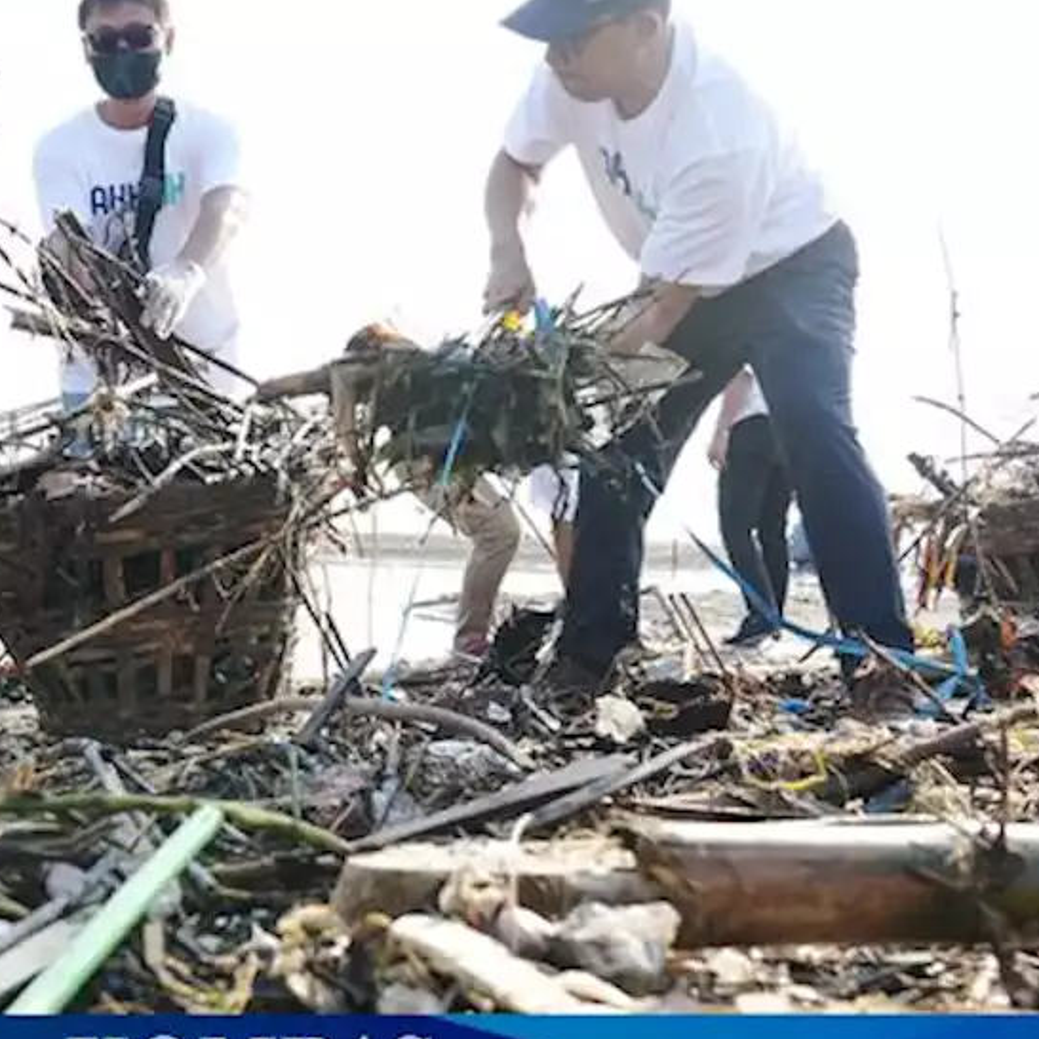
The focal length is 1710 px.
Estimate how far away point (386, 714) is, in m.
1.801
